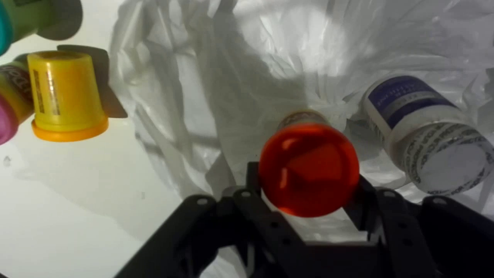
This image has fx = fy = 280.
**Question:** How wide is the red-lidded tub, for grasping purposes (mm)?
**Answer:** Approx. 51 mm

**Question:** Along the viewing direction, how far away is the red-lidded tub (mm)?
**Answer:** Approx. 143 mm

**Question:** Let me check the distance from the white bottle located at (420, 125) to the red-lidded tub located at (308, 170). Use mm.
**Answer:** Approx. 67 mm

